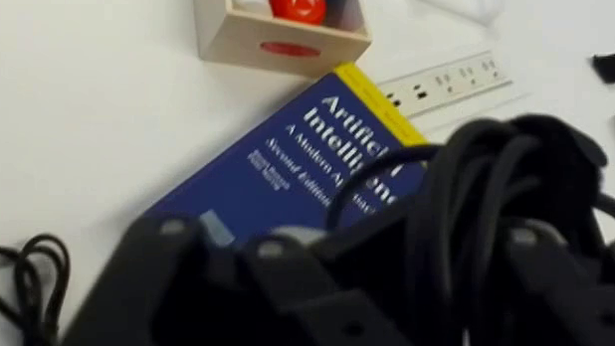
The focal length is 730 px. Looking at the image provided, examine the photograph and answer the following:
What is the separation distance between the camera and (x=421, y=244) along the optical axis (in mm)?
127

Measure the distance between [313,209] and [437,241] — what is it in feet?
1.31

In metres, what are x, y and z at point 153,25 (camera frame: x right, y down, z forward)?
(-0.127, -0.122, 0.592)

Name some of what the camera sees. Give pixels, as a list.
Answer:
- black cable (476, 184)

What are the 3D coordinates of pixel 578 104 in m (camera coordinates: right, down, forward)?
(0.310, -0.079, 0.840)

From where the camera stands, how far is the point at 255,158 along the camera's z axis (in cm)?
52.5

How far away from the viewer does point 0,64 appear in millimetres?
509

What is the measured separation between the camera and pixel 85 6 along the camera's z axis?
1.861 feet

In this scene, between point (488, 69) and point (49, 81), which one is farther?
point (488, 69)

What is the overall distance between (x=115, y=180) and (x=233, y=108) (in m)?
0.12

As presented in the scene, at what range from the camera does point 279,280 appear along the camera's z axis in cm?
11.4

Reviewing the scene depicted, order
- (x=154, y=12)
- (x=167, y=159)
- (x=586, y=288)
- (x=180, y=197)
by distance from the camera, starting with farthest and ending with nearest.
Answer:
(x=154, y=12) → (x=167, y=159) → (x=180, y=197) → (x=586, y=288)

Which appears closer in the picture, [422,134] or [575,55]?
[422,134]

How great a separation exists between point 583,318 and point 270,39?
0.51m

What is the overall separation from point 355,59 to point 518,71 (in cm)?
26.5

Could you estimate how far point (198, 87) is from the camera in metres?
0.58

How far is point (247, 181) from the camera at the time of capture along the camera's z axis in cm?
51.2

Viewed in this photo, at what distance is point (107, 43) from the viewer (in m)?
0.56
